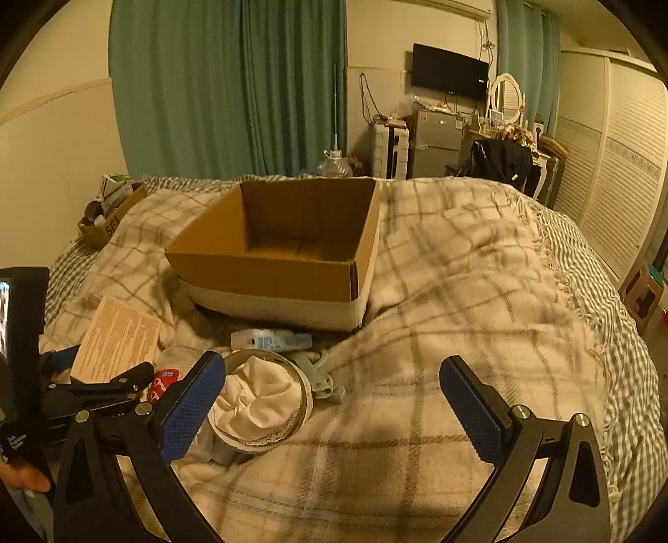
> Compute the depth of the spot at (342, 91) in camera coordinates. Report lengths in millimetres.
1834 mm
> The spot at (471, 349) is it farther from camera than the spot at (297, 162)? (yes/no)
no
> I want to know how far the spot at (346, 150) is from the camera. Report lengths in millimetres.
2199 mm
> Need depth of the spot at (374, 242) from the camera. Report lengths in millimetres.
305 mm
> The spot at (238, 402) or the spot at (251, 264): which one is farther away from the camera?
the spot at (251, 264)
